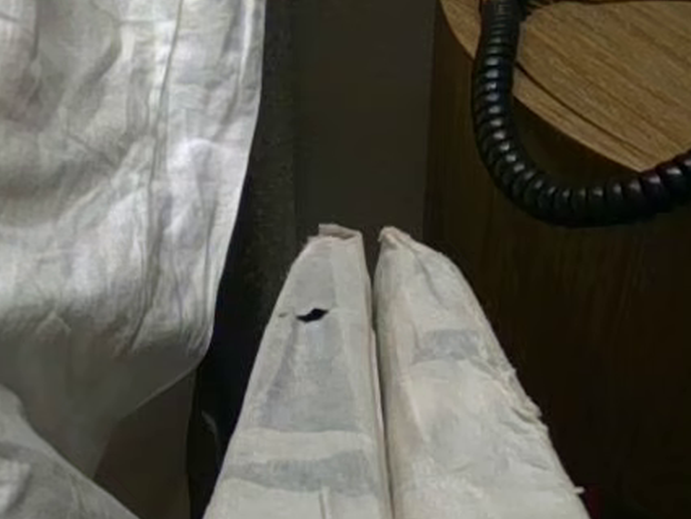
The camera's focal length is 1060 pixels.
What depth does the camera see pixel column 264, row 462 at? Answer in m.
Estimated at 0.092 metres.
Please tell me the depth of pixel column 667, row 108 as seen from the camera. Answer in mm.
Roughly 401 millimetres.
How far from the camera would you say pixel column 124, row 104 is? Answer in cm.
Maybe 38.7 centimetres.
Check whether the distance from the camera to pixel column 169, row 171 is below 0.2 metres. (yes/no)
No
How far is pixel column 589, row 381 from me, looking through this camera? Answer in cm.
42.1 centimetres, roughly.
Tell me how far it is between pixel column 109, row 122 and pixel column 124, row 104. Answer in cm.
About 1.4 centimetres.
